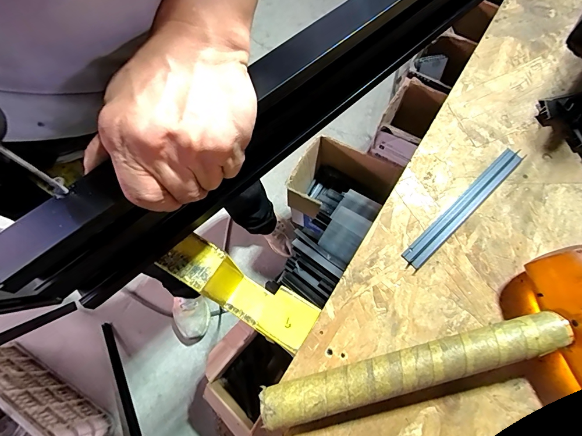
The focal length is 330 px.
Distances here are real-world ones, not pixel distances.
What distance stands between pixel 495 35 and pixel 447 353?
0.40 m

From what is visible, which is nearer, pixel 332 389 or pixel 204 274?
pixel 332 389

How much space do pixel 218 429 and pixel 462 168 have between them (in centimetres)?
109.6

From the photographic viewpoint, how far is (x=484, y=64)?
37.8 centimetres

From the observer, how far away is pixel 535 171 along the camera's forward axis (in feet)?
1.04

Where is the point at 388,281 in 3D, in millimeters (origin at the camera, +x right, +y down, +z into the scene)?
(88, 57, 287)

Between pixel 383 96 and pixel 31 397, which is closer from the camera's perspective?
pixel 31 397

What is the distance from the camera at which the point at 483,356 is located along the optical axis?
22.3 centimetres

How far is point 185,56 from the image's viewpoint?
0.742 feet

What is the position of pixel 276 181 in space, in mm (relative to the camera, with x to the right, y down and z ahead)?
(-54, -148, 1341)

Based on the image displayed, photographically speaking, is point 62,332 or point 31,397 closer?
point 31,397

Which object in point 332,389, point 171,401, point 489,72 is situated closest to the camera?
point 332,389

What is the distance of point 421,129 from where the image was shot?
3.223 ft

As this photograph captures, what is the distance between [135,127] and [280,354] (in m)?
0.90

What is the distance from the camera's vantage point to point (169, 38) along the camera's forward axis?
22.5 cm

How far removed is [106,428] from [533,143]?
1.30m

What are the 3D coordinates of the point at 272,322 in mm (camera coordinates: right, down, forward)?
(-15, 92, 290)

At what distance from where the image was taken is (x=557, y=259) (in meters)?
0.24

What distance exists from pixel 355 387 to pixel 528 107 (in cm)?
35.3

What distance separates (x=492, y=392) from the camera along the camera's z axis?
248mm

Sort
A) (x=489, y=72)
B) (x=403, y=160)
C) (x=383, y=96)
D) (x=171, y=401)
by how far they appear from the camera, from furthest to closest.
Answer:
(x=383, y=96), (x=171, y=401), (x=403, y=160), (x=489, y=72)

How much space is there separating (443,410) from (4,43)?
1.266ft

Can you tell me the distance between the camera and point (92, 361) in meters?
1.14
